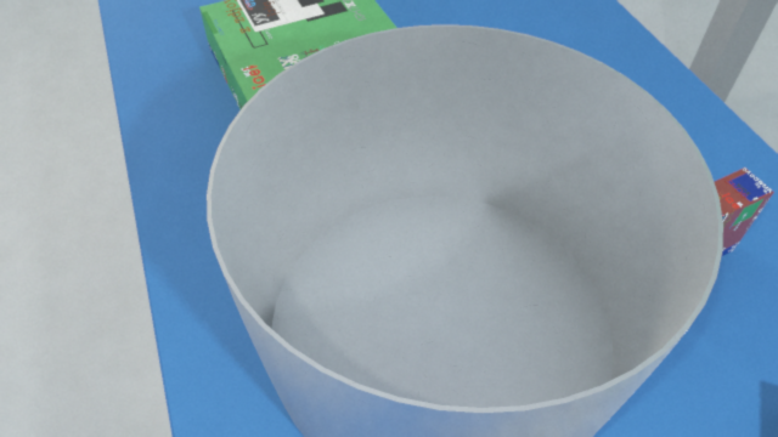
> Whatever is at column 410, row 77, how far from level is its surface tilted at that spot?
87°
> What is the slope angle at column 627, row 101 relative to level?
88°
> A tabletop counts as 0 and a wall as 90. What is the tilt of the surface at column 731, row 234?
90°
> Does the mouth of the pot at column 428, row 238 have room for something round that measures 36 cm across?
no
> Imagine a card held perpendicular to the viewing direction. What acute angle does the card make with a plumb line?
51°
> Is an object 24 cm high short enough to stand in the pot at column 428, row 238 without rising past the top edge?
no
